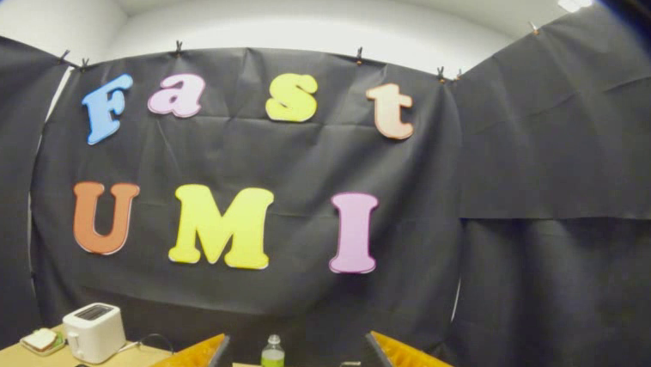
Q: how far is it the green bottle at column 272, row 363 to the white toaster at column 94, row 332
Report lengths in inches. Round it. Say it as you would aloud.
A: twenty-one inches
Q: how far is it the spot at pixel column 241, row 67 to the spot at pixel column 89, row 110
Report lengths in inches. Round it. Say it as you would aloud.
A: twenty-eight inches
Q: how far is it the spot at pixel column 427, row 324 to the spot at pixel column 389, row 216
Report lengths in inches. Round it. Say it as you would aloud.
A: twenty inches
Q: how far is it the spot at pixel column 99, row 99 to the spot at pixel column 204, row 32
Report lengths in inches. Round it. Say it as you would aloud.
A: twenty-five inches
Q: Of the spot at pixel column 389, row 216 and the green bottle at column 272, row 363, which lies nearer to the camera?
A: the green bottle at column 272, row 363
